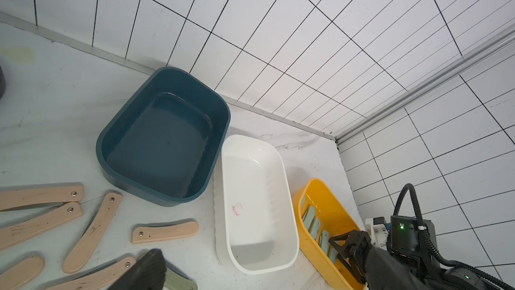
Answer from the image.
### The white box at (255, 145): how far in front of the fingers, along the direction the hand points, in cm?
approx. 36.3 centimetres

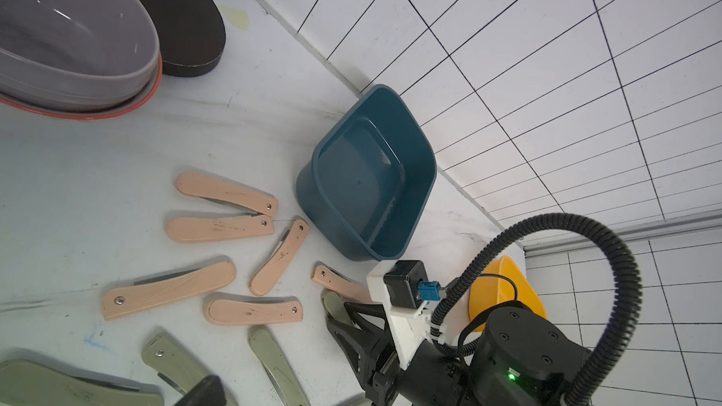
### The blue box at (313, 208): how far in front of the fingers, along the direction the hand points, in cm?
approx. 23.1 centimetres

